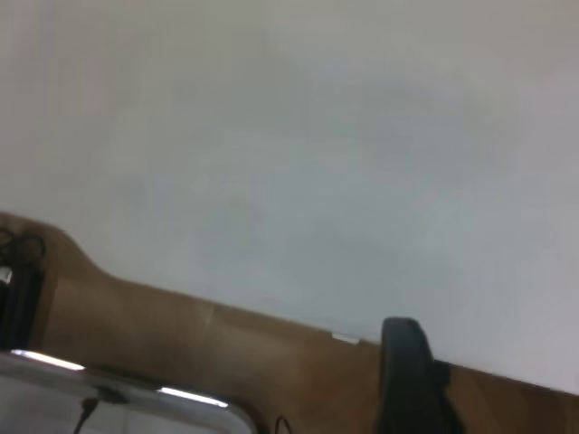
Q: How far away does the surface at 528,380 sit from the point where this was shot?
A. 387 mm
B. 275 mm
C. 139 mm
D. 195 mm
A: A
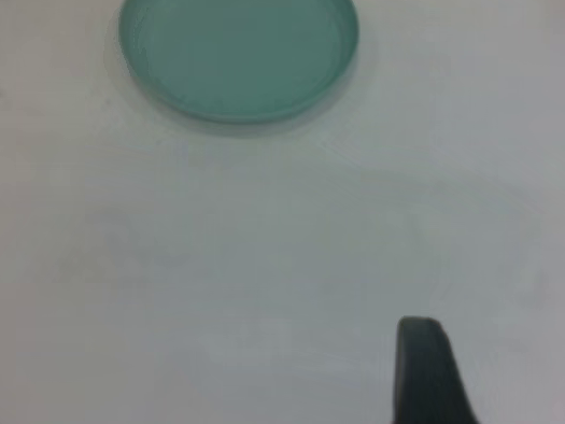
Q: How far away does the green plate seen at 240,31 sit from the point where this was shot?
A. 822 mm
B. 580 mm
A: B
